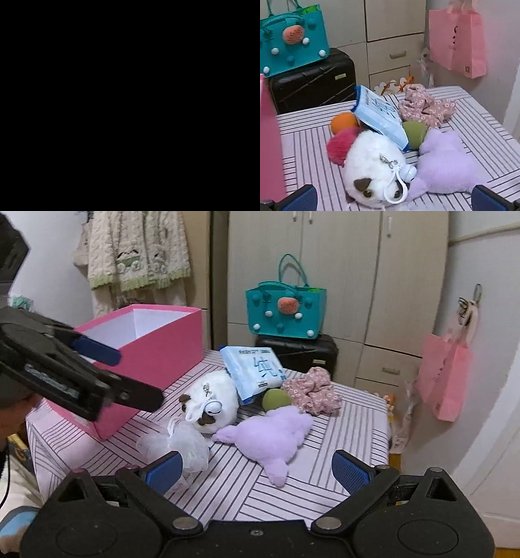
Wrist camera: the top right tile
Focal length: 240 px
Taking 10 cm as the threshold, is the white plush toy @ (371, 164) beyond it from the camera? yes
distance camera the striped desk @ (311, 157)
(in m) around 0.331 m
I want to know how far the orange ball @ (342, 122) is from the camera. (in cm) around 35.1 cm
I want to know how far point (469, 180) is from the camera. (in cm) around 26.5 cm
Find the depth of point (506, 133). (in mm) around 376 mm
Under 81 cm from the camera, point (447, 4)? no
